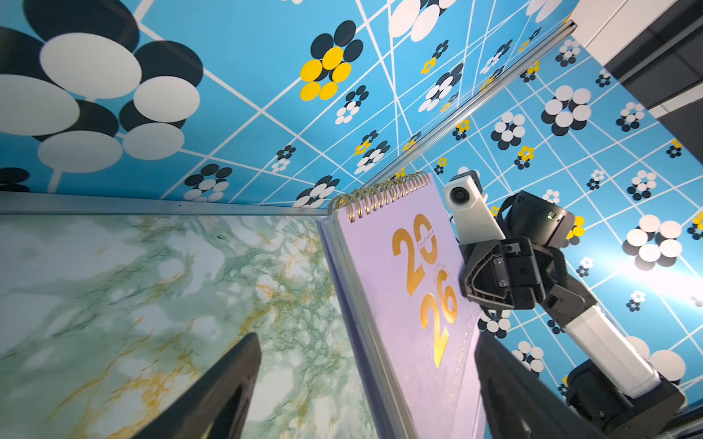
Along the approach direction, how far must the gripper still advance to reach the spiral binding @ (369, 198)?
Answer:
~2.6 inches
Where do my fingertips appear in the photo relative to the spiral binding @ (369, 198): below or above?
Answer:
below
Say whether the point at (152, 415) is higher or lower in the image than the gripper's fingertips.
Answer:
lower
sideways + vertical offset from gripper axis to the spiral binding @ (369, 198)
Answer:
right by 0.1 inches / up by 1.1 inches
